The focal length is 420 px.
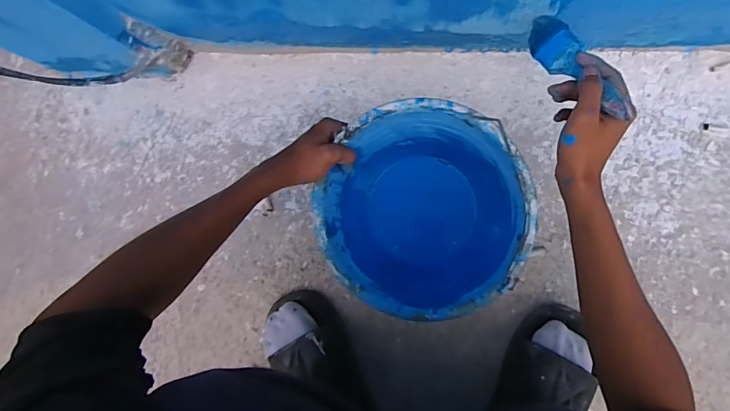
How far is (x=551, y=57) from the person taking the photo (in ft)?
1.61

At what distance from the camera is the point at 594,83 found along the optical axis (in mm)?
433

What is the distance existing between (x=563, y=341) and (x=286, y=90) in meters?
0.54

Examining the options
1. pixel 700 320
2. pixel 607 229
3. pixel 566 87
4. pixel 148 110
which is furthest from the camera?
pixel 148 110

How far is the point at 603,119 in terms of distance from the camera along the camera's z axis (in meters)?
0.43

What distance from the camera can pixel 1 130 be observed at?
0.76m

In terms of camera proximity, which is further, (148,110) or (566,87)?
(148,110)

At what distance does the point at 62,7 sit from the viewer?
1.633 feet

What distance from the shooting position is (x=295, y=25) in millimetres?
556

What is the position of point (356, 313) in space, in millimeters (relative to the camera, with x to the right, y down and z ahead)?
(-13, 168, 650)

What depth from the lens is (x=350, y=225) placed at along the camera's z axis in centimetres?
59.8

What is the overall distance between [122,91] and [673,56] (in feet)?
2.77

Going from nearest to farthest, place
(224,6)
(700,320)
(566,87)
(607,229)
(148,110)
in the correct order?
(607,229)
(566,87)
(224,6)
(700,320)
(148,110)

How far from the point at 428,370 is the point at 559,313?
20.8 centimetres

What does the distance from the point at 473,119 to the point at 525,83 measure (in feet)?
0.62

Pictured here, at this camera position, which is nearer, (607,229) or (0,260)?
(607,229)

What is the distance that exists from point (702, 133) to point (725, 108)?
0.05m

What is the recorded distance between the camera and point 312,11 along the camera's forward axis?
523 millimetres

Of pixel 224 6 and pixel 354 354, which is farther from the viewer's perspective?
pixel 354 354

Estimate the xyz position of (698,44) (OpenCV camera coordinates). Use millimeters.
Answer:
(447, -216, 560)

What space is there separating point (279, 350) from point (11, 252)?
516mm

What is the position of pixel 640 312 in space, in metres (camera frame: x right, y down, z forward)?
(0.269, 0.105, 0.407)

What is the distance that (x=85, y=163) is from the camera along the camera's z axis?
71.3 centimetres
